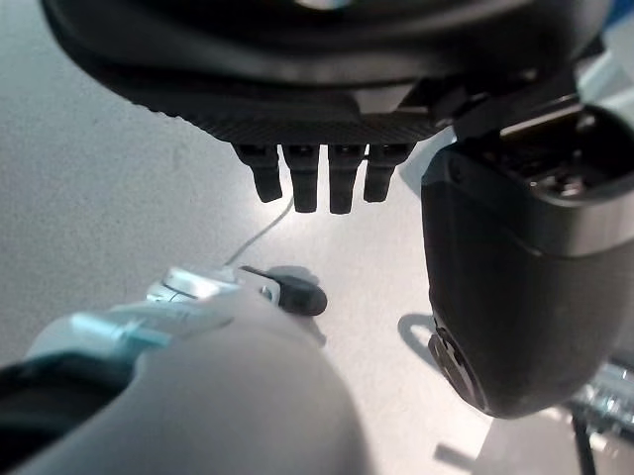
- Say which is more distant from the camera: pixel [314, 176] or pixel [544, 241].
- Pixel [314, 176], it's more distant.
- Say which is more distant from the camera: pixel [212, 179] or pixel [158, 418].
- Pixel [212, 179], it's more distant.
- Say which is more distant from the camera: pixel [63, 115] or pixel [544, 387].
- Pixel [63, 115], it's more distant.
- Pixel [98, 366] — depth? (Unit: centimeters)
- Estimated at 15.8 centimetres.
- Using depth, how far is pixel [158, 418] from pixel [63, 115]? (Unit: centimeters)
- It comes to 68.3 centimetres.
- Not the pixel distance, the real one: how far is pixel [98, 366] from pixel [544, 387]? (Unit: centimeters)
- That's roughly 19.8 centimetres.
